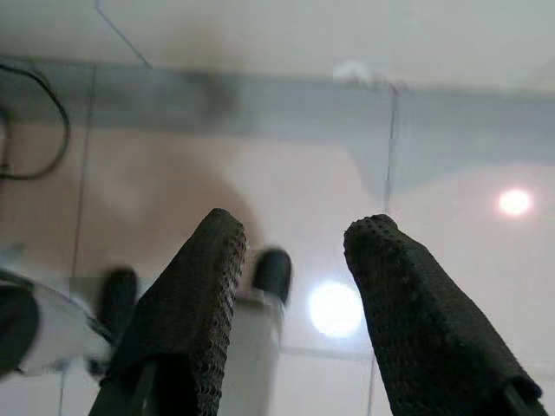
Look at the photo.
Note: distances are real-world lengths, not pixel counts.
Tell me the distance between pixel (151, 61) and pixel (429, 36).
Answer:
47.3 centimeters
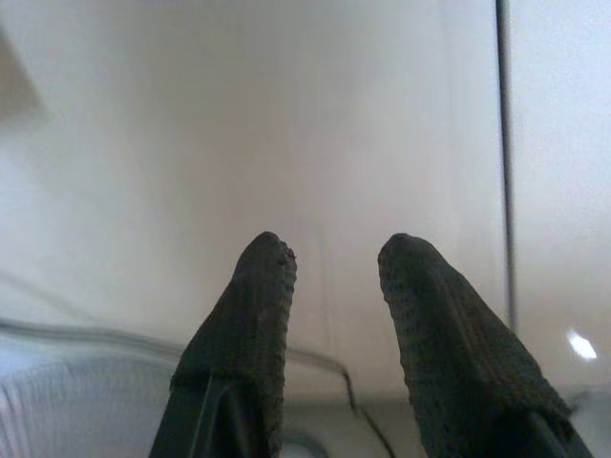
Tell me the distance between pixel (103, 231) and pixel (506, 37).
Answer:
28.6 centimeters
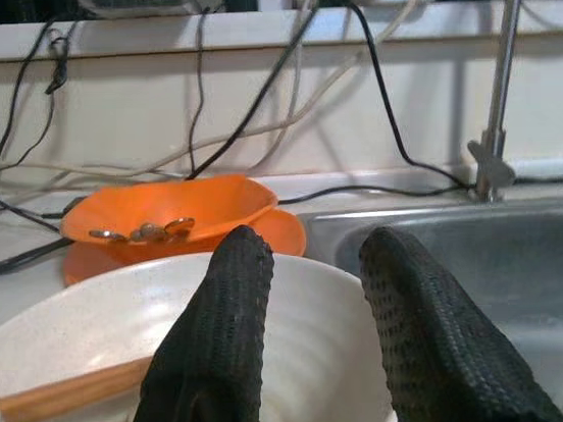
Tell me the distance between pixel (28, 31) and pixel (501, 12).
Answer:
55.8 centimeters
